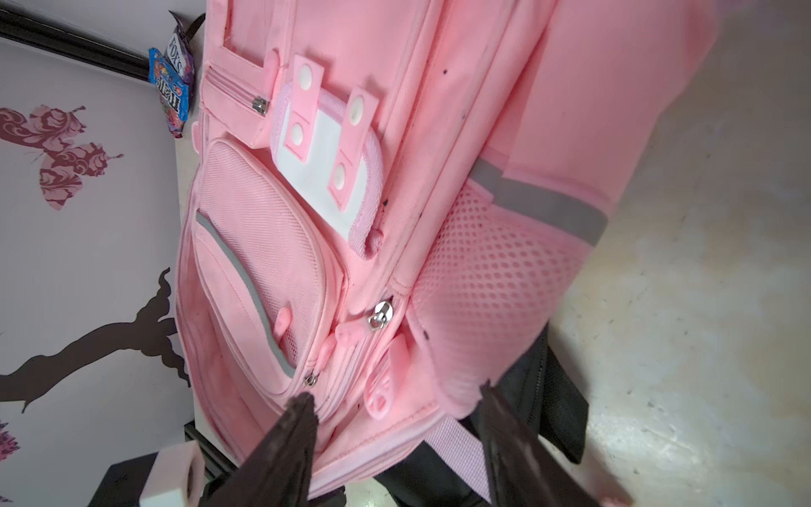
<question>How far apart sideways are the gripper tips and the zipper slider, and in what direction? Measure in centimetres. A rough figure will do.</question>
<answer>left by 1 cm</answer>
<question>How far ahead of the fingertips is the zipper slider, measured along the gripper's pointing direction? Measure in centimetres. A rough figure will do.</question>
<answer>6 cm</answer>
